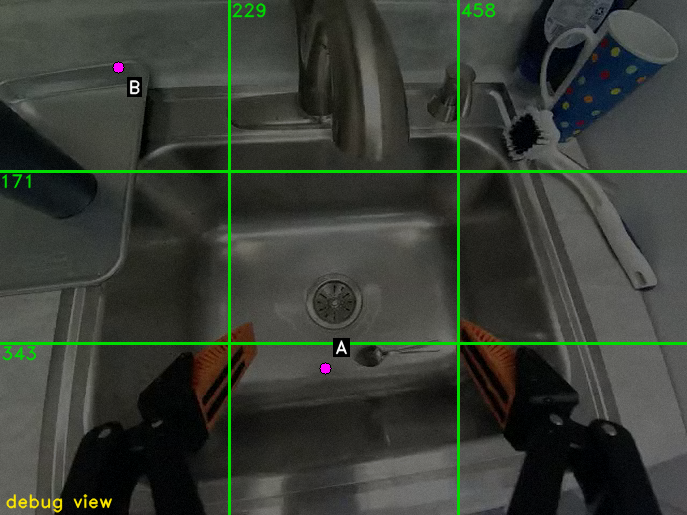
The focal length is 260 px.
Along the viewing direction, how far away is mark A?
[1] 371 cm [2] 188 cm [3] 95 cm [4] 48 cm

4

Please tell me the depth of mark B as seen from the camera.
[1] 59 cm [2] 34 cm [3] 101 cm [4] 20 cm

2

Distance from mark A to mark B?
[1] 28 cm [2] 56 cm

2

